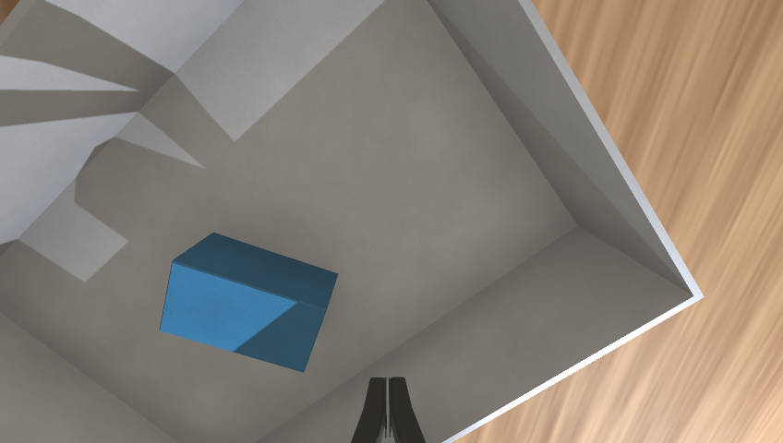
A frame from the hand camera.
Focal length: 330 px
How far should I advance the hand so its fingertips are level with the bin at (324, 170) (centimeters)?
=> 5.3
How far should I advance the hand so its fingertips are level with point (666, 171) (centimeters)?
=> 5.4
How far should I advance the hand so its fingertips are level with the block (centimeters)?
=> 1.9
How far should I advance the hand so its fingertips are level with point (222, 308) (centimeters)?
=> 1.9
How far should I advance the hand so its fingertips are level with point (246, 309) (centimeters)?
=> 1.9
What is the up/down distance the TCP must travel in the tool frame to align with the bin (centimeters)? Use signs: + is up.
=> 8.9
